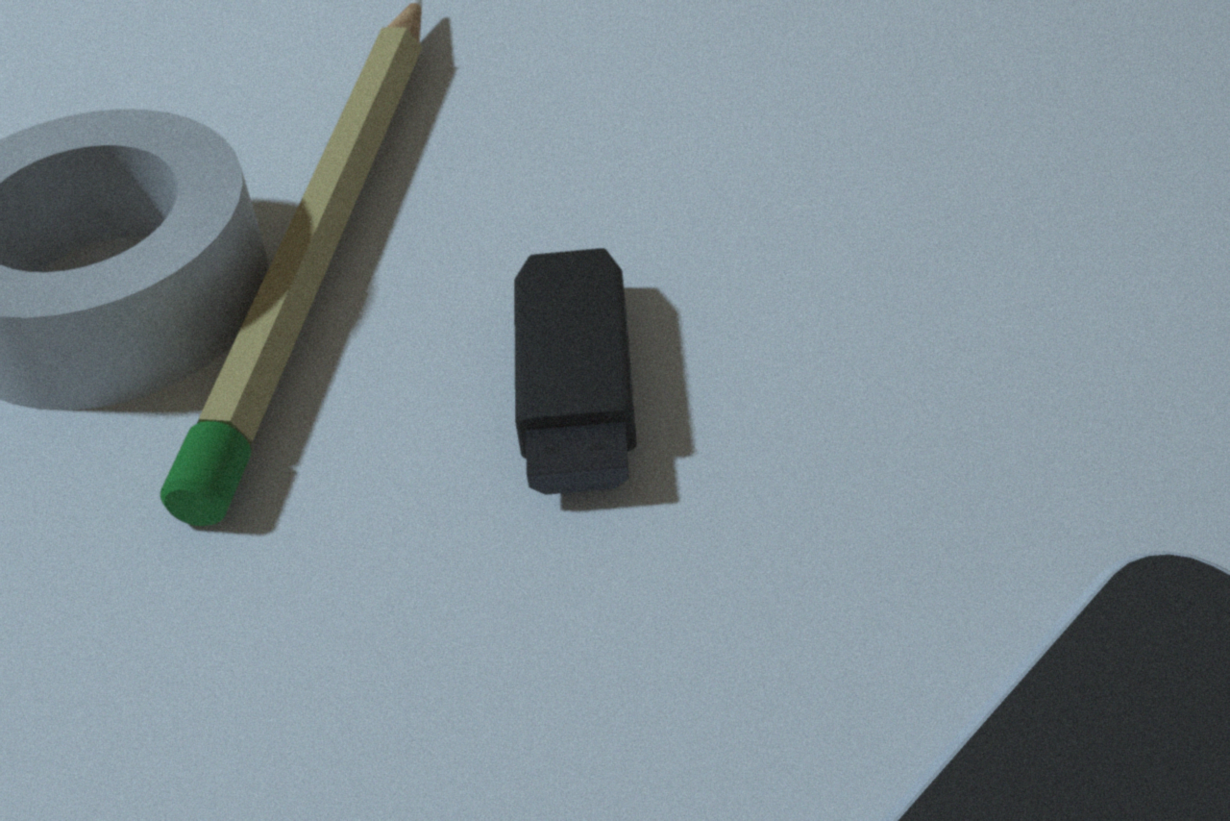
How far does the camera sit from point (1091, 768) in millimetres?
192

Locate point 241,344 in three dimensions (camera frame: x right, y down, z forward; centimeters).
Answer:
(-5.6, -1.0, 25.4)

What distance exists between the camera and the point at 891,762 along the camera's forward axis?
8.03 inches

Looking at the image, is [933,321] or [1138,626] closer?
[1138,626]

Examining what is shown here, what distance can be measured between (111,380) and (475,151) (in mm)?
78

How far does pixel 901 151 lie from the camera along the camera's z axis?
0.290m

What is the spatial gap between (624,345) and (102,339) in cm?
7.7

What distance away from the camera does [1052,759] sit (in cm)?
19.3

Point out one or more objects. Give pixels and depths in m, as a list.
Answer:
- pencil (290, 286): 0.263 m

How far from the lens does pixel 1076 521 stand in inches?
8.99

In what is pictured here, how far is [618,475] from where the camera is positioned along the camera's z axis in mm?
234

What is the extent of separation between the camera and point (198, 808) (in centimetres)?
20.7

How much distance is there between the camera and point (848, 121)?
297 millimetres

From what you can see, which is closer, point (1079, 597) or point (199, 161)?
point (1079, 597)

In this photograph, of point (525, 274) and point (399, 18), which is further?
point (399, 18)

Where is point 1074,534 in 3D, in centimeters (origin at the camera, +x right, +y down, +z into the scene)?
(6.1, 1.6, 22.7)

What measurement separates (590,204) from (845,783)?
4.70 inches

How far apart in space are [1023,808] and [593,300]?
0.333ft
